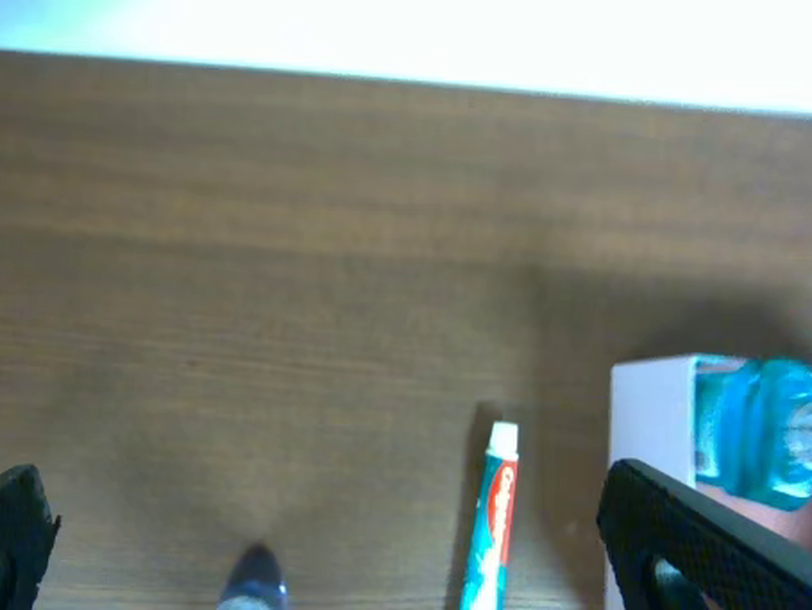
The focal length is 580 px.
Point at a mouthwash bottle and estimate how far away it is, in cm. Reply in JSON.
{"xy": [782, 433], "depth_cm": 28.7}
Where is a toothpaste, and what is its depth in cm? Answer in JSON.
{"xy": [499, 451], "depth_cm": 39.7}
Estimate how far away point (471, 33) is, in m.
0.419
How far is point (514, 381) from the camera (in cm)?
42.6
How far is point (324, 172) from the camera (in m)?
0.454
